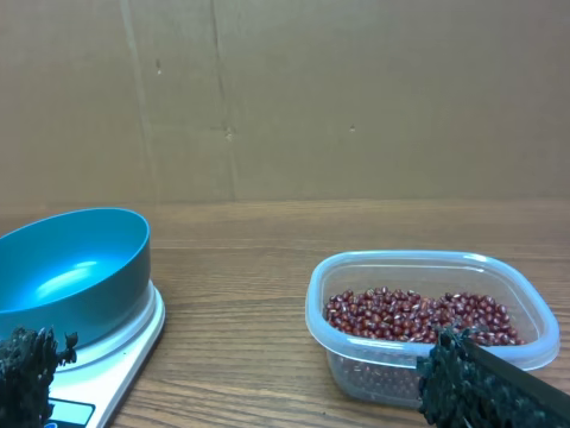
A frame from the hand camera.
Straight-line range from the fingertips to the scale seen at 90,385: 0.261 meters.
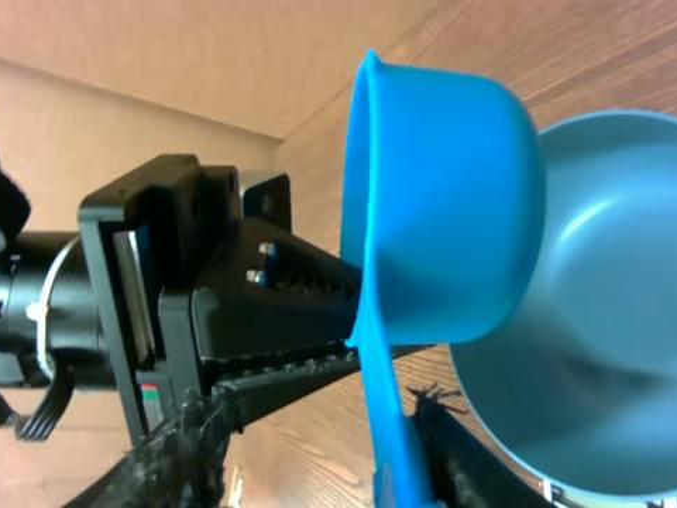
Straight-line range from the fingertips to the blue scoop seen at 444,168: 0.062 meters.
